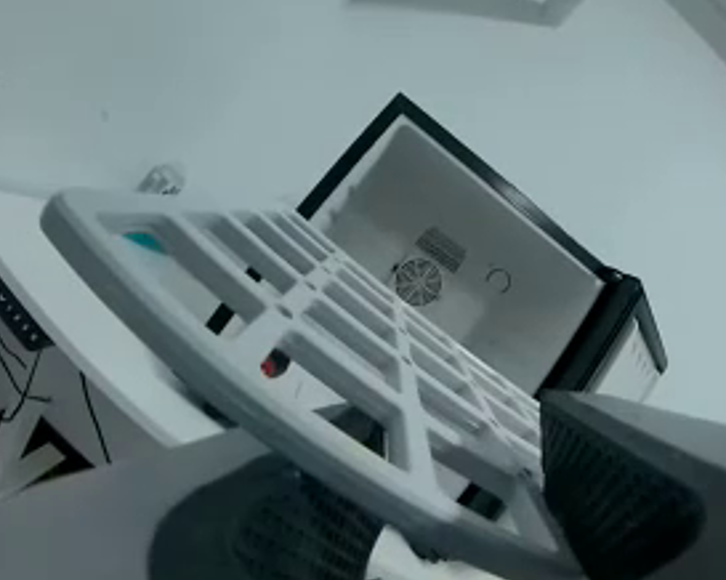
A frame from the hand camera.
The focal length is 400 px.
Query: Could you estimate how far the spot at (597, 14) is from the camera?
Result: About 955 mm.
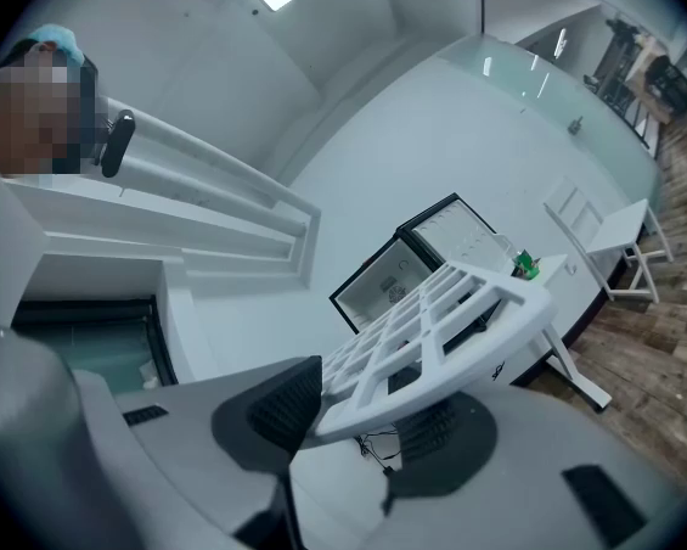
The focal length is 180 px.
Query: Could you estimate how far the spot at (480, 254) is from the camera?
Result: About 622 mm.
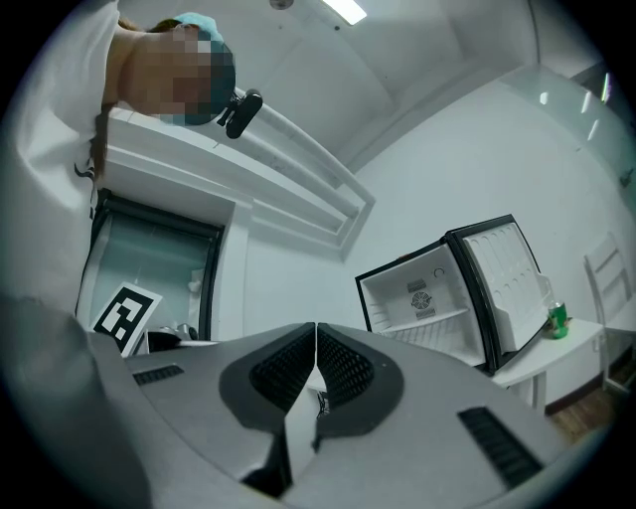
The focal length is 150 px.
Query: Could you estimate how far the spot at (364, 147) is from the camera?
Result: About 1578 mm.
